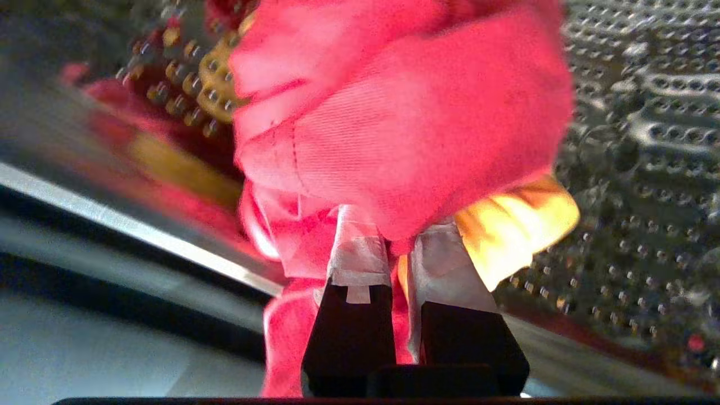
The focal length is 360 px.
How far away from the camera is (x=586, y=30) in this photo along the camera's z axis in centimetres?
30.6

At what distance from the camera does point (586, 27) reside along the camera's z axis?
0.306m

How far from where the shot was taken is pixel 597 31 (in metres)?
0.304
